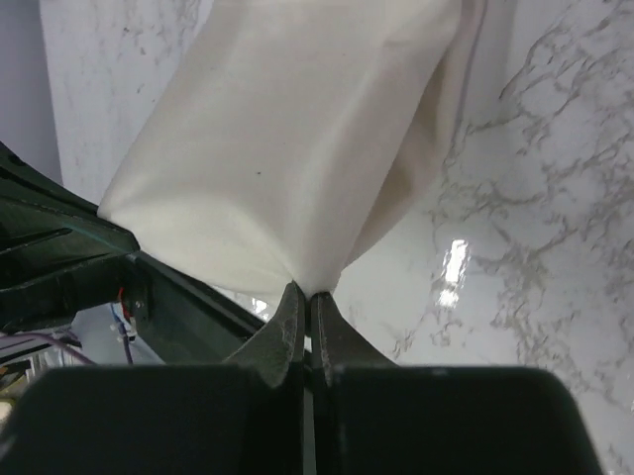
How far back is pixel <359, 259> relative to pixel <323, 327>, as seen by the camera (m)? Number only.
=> 0.149
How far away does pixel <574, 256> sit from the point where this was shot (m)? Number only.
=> 0.165
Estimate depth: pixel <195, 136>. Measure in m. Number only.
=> 0.220
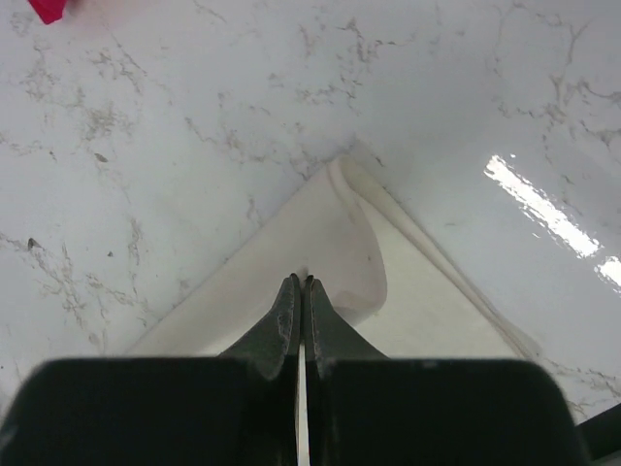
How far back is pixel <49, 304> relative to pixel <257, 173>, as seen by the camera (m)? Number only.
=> 0.116
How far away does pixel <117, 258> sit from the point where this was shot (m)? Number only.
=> 0.319
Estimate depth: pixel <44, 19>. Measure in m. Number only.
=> 0.259
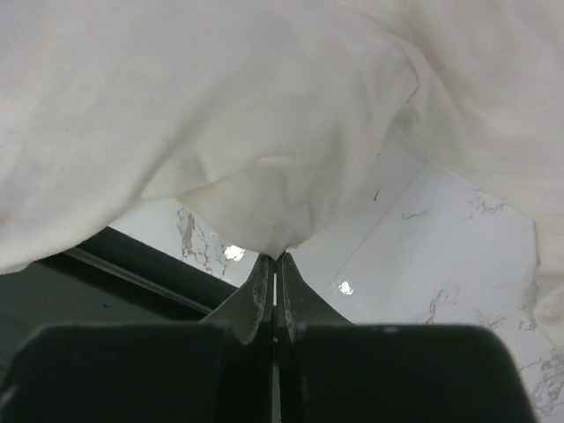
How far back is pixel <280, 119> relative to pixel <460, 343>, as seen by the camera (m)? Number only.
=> 0.112
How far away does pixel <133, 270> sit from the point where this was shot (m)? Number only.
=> 0.172
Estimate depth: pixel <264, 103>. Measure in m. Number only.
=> 0.142
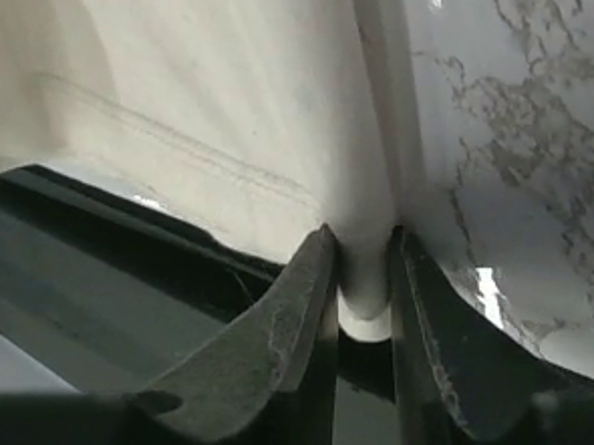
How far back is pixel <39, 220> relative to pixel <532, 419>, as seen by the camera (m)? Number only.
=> 0.268
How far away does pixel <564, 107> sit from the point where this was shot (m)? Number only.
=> 0.104
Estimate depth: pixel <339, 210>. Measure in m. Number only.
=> 0.145
